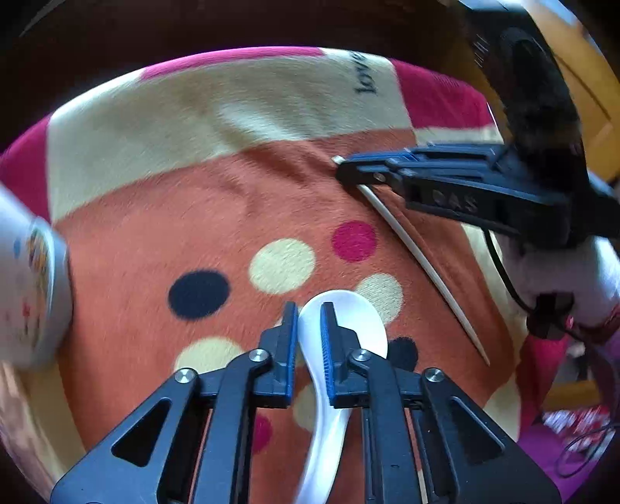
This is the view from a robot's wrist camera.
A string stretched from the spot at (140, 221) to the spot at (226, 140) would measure 82 mm.
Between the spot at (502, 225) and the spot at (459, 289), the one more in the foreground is the spot at (502, 225).
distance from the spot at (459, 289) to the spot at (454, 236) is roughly 47 mm
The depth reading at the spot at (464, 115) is 238 mm.
